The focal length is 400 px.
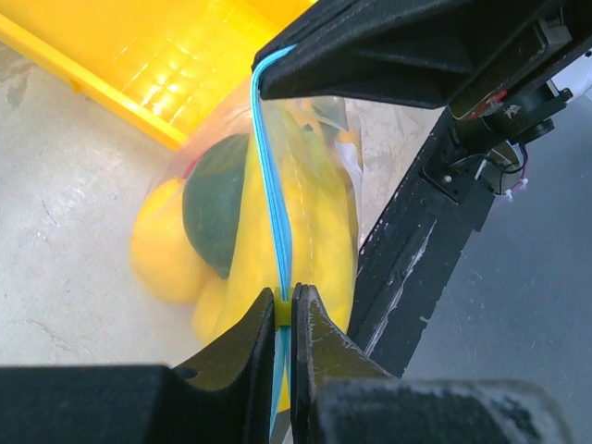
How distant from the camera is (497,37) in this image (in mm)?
132

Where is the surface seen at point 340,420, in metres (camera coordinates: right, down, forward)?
(0.003, 0.015, 0.030)

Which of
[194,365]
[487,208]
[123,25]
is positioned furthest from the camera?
[487,208]

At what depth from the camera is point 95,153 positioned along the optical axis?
0.400 metres

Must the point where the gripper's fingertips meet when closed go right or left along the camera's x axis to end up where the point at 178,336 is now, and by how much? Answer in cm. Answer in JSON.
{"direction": "left", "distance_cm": 10.9}

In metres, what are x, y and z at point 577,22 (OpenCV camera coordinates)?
(0.093, -0.066, 0.126)

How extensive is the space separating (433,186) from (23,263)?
1.485 ft

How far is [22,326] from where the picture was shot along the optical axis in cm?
34.5

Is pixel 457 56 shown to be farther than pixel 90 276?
No

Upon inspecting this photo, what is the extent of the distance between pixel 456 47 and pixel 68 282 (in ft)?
1.190

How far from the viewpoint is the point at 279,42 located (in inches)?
5.51

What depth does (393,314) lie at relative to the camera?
443mm

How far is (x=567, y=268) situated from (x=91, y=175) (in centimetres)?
61.3

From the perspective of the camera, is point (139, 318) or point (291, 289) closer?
point (291, 289)

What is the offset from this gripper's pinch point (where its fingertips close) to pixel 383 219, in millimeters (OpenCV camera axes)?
(108, -28, 329)

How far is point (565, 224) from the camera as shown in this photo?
56.3 centimetres

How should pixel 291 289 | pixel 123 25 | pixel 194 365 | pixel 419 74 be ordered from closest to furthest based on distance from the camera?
pixel 194 365 < pixel 291 289 < pixel 419 74 < pixel 123 25

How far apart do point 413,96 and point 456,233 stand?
37.6 cm

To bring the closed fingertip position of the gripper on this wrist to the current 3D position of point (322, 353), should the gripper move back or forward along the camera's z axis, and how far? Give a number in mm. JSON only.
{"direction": "back", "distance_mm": 65}

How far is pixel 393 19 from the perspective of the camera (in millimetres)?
122

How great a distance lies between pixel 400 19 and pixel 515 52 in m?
0.045

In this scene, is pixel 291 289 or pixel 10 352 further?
pixel 10 352

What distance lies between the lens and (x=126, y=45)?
1.433ft

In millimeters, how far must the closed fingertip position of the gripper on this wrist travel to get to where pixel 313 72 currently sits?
80

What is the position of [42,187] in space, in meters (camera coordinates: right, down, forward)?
(-0.236, -0.032, 0.377)

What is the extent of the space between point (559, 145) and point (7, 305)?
73.3 cm

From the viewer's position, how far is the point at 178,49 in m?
0.455
